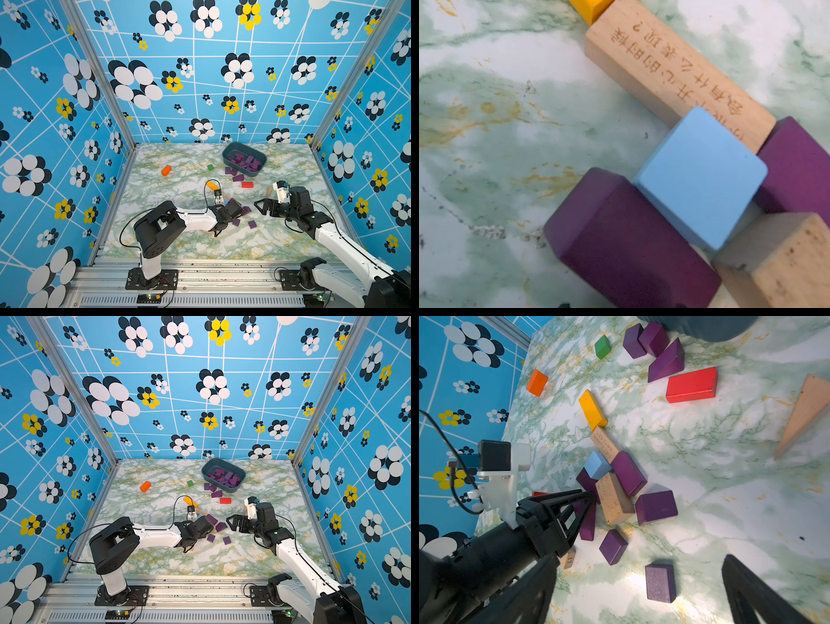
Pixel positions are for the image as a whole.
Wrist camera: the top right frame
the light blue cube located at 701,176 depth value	8.9 centimetres
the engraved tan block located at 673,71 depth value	11.1 centimetres
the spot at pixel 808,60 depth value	13.9 centimetres
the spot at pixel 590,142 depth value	11.6 centimetres
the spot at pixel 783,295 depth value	8.7 centimetres
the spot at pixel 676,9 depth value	13.3 centimetres
